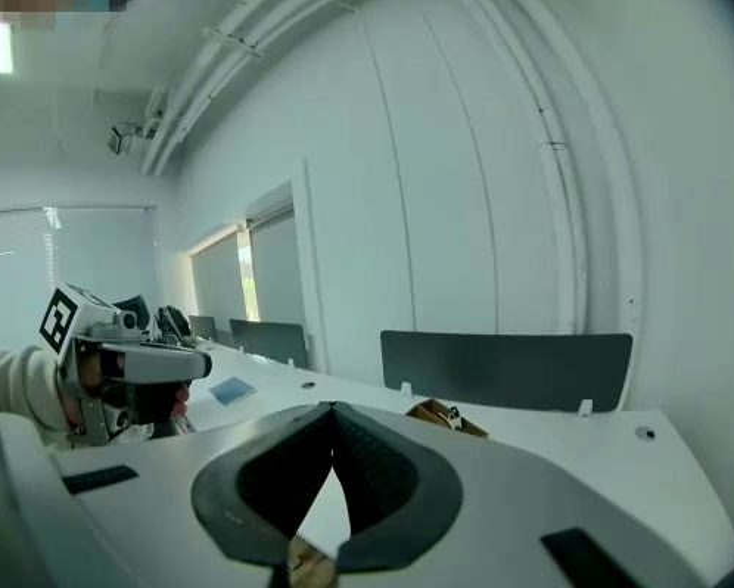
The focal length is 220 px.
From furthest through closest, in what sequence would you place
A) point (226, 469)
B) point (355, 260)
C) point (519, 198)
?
1. point (355, 260)
2. point (519, 198)
3. point (226, 469)

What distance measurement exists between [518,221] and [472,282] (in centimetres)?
25.4

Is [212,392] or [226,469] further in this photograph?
[212,392]

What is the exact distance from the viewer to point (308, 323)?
1.117 metres

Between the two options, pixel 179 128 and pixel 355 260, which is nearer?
pixel 355 260

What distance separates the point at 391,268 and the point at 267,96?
1448 millimetres

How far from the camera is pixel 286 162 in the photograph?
42.83 inches

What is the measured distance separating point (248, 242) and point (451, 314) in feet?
5.244

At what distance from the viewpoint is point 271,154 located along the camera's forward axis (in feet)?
3.731

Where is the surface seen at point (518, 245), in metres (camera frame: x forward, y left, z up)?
(0.678, -0.504, 0.157)

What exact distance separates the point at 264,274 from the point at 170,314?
0.916 metres

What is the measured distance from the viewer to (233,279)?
172.6 cm

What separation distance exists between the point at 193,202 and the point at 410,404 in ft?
8.334

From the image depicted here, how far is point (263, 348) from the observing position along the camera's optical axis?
1.232 metres

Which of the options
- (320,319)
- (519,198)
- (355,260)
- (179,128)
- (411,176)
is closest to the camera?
(519,198)

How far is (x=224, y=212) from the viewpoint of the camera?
145.4 cm

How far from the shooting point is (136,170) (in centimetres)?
157.6

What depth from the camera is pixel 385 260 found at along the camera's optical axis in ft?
2.983

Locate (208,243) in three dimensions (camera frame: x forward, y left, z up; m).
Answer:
(1.894, 1.609, 0.524)

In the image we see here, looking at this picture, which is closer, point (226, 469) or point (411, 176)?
point (226, 469)

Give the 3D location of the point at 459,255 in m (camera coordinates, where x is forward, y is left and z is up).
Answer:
(0.775, -0.329, 0.134)

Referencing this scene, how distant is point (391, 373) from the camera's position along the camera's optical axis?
2.707ft

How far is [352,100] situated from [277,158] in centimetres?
54.7
